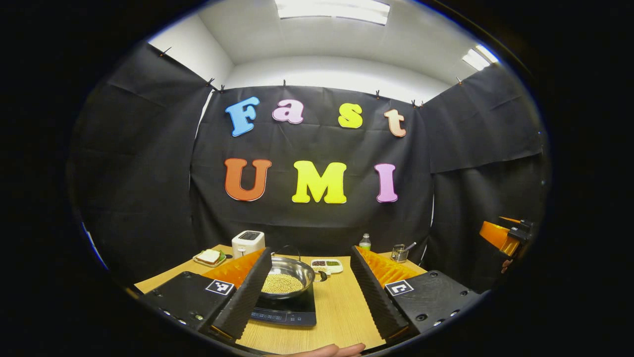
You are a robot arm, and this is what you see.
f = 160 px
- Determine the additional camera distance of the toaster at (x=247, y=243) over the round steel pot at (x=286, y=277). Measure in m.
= 0.108
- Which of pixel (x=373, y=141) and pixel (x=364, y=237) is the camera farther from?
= pixel (x=373, y=141)
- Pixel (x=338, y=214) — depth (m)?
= 0.955
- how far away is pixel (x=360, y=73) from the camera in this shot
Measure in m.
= 1.239
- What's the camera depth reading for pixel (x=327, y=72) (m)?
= 1.228
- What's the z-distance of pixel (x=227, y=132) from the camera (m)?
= 0.949
